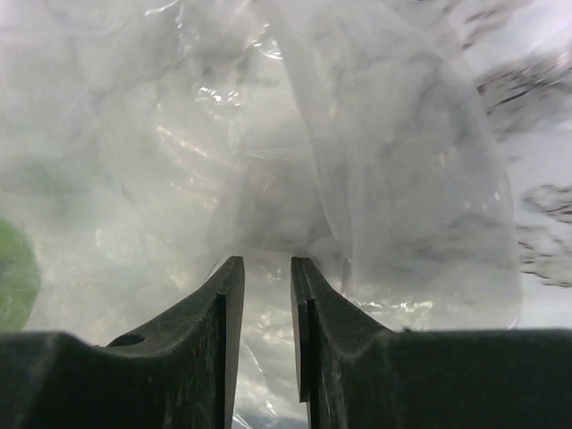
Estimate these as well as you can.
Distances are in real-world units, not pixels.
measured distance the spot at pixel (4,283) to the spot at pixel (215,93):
19 cm
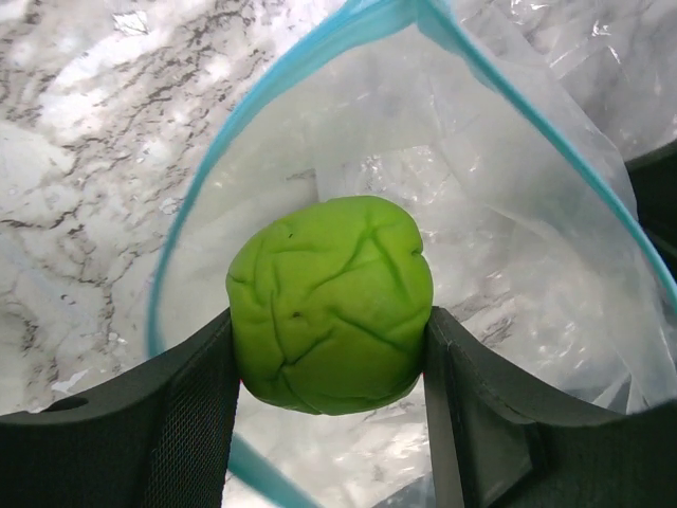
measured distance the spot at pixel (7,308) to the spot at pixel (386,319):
17 cm
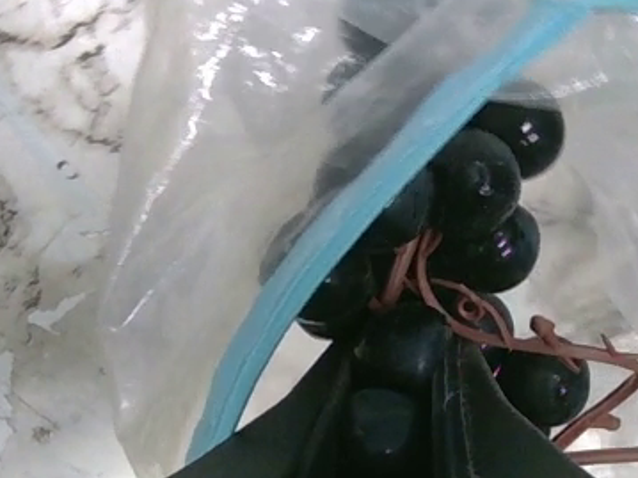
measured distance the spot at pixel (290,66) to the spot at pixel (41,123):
7 cm
